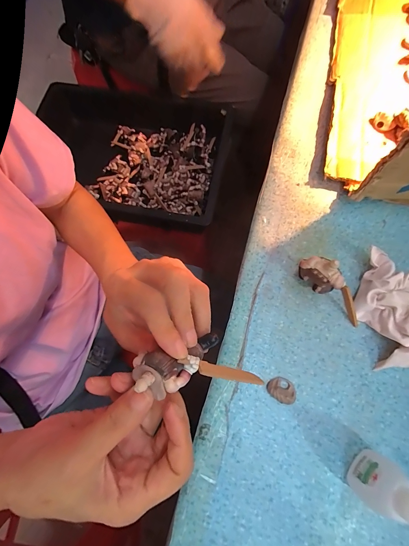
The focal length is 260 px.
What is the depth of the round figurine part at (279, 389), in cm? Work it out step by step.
Edges: (266, 390), (295, 390)
Physical span ~ 2.5 cm
Span in pixels = 295 - 266 = 29 px
Distance from the camera = focal length * physical span / span in pixels = 260 * 2.5 / 29 = 22.4 cm
